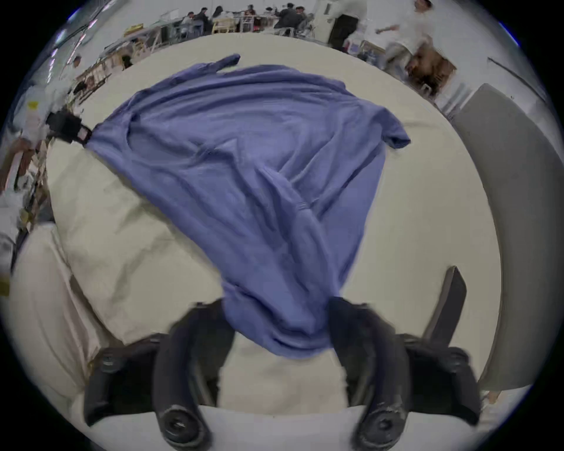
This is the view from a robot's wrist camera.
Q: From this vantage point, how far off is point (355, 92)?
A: Around 30.1 cm
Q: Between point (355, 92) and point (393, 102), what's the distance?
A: Around 16.0 cm
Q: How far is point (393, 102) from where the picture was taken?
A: Around 33.3 cm
